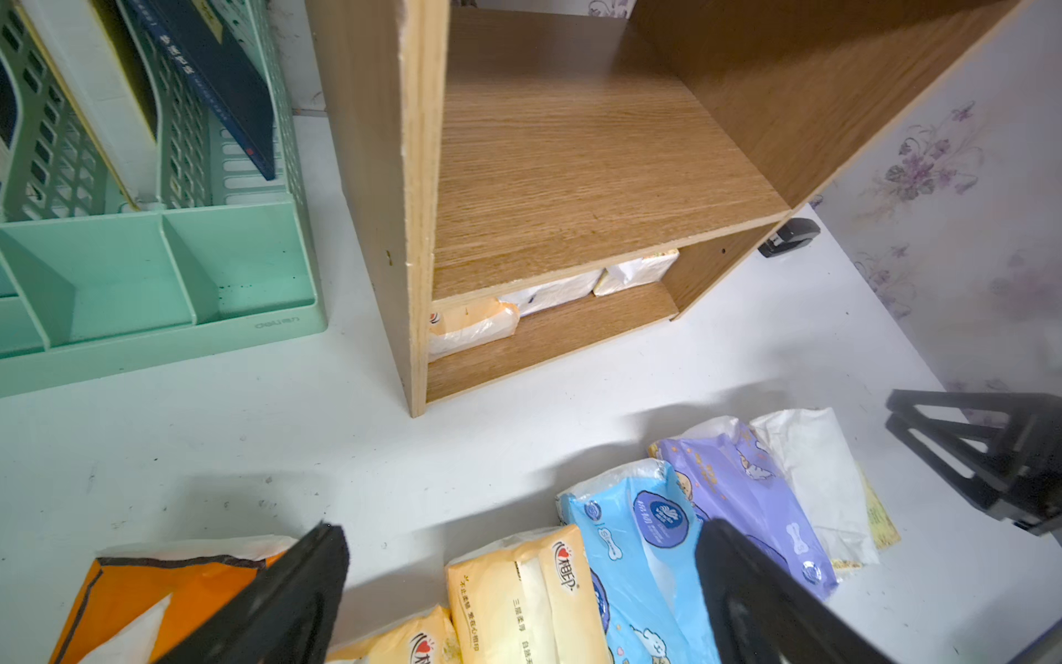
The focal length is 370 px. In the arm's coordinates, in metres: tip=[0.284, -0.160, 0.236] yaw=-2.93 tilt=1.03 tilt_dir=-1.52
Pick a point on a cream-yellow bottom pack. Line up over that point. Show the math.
Cream-yellow bottom pack: at (521, 586)
Spot straight below the gripper: (449, 555)
Gap right in the picture ~ 0.044 m
Gap up in the picture ~ -0.017 m
Picture right, in the arm's axes = (cos(yaw), sin(yaw)) = (cos(-2.93), sin(-2.93)) = (-0.978, -0.210)
Picture up, in the arm's axes = (-sin(yaw), cos(yaw)) = (0.210, -0.978)
Move = gap right * picture right + gap up * picture up = 0.044 * (-0.978, -0.210) + (-0.017) * (0.210, -0.978) = (-0.047, 0.007) m
New position = tip + move = (0.284, -0.160) + (-0.047, 0.007) = (0.237, -0.153) m
Length of the move = sqrt((-0.047)**2 + 0.007**2) = 0.048 m
Lined up before the move (within 0.02 m)? 0.048 >= 0.02, so no
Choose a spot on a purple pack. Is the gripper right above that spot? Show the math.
Purple pack: at (735, 487)
Spot straight below the gripper: (449, 555)
Gap right in the picture ~ 0.230 m
Gap up in the picture ~ 0.047 m
Picture right, in the arm's axes = (cos(yaw), sin(yaw)) = (cos(-2.93), sin(-2.93)) = (-0.978, -0.210)
Picture up, in the arm's axes = (-sin(yaw), cos(yaw)) = (0.210, -0.978)
Move = gap right * picture right + gap up * picture up = 0.230 * (-0.978, -0.210) + 0.047 * (0.210, -0.978) = (-0.215, -0.094) m
New position = tip + move = (0.284, -0.160) + (-0.215, -0.094) = (0.069, -0.254) m
Length of the move = sqrt((-0.215)**2 + (-0.094)**2) = 0.235 m
Lined up (within 0.02 m)? 0.235 >= 0.02, so no
